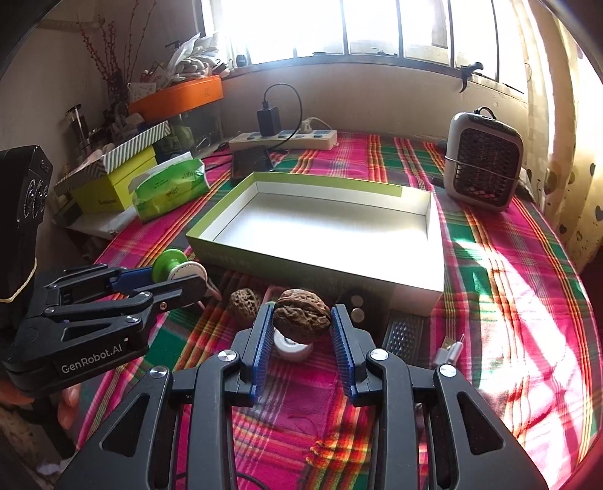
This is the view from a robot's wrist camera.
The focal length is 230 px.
[request] Can you tell how far the brown walnut seen at x=302, y=319 is from the camera in cm?
[reply] 10.6
